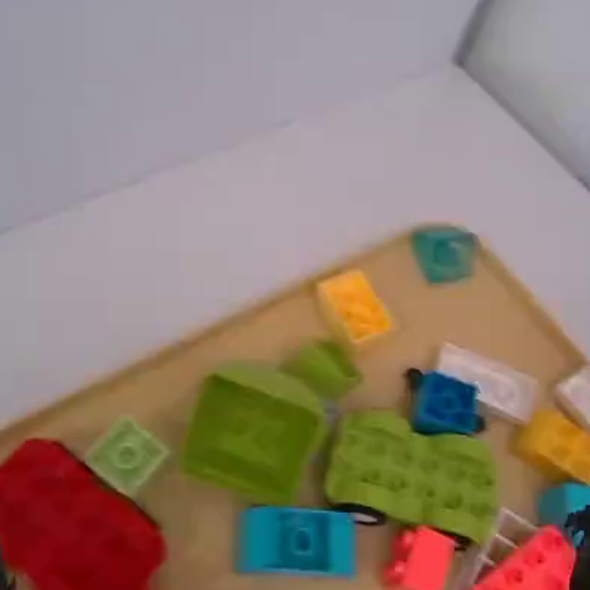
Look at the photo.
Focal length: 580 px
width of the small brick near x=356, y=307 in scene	1.4 inches
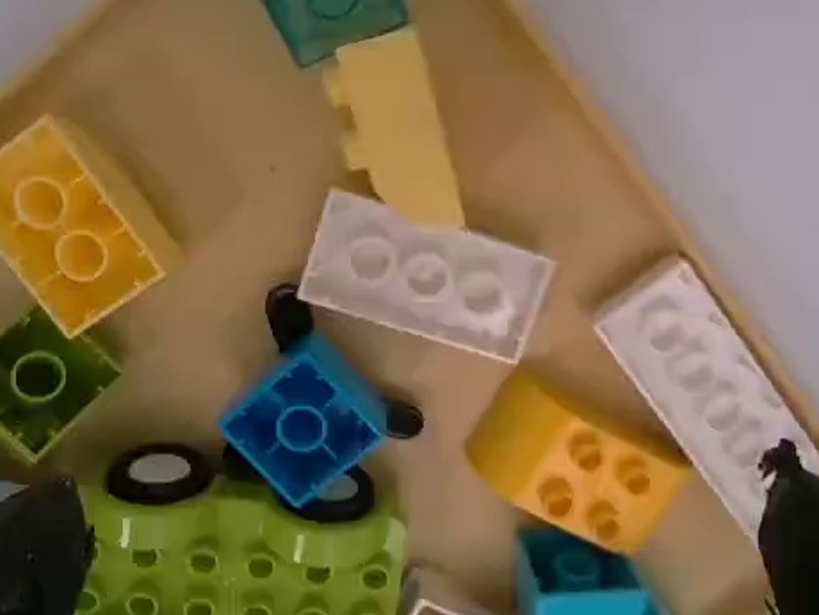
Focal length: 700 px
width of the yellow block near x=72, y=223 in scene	1.9 inches
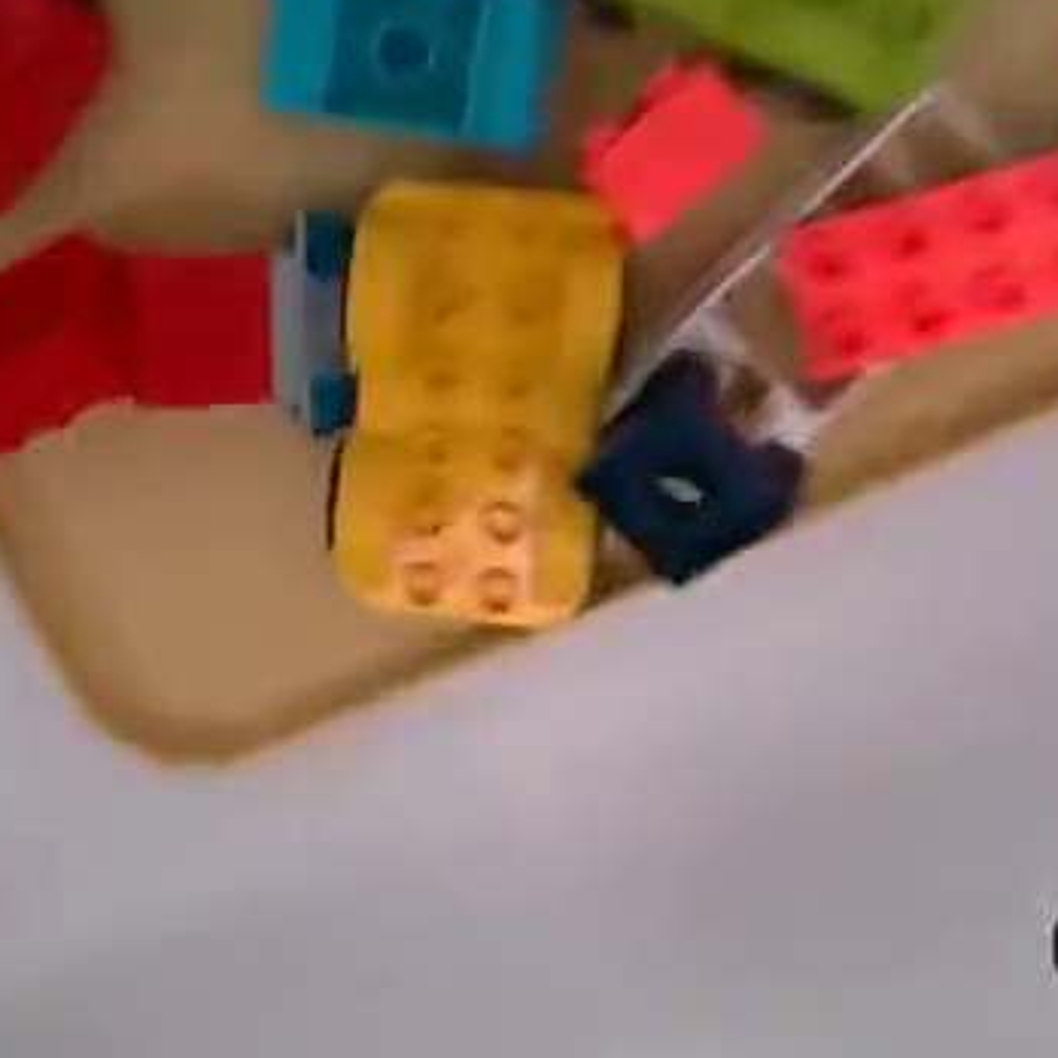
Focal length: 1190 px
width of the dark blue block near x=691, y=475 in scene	1.4 inches
